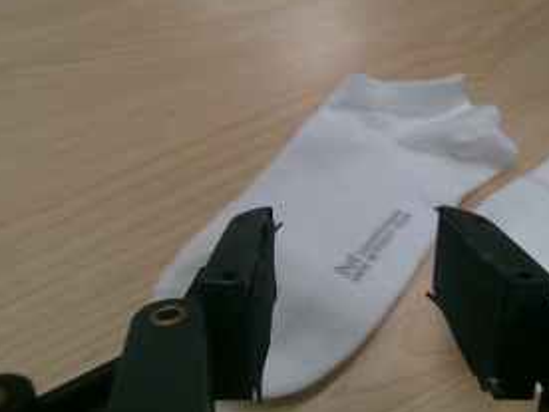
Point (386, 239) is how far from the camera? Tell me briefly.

Depth: 178 millimetres.

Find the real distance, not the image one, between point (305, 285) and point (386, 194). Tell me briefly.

approx 57 millimetres

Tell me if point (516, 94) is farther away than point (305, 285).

yes

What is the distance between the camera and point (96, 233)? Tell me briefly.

189 millimetres or so.

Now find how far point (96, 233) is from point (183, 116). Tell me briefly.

About 74 millimetres apart.

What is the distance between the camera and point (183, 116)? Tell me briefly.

Roughly 226 millimetres from the viewpoint.

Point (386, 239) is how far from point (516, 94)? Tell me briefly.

121 millimetres

